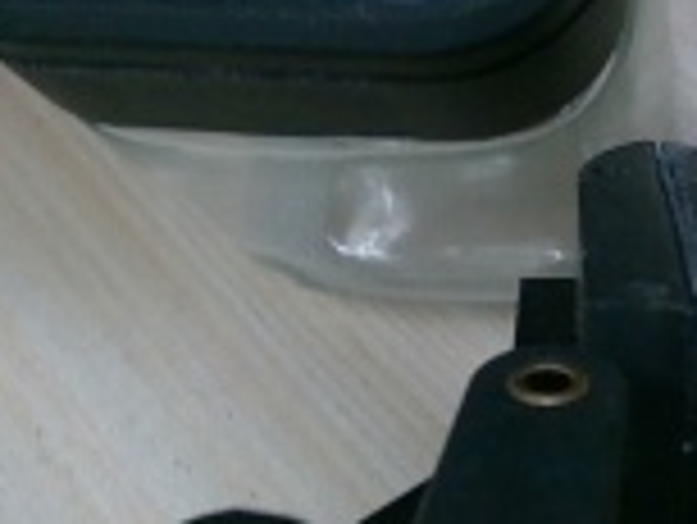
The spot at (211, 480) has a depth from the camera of 7.0in.
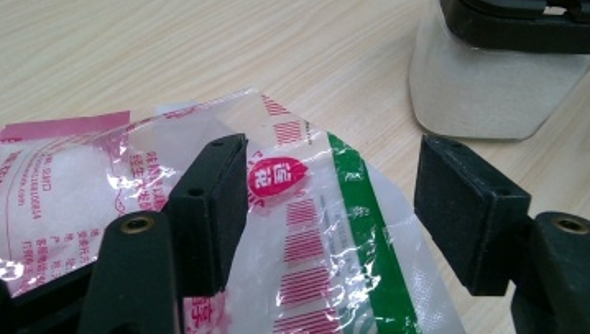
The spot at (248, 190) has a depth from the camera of 5.5in.
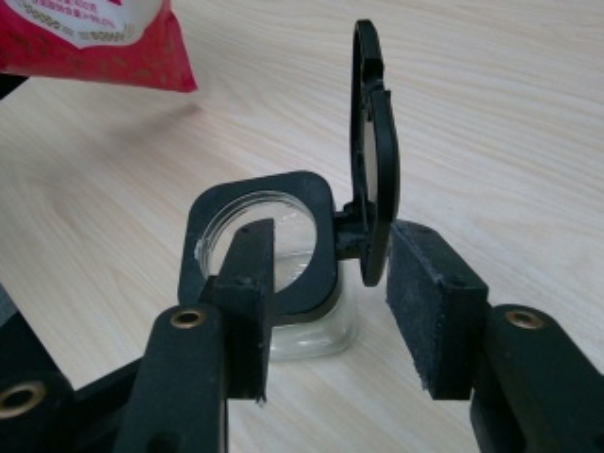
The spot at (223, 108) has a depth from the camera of 14.4in.
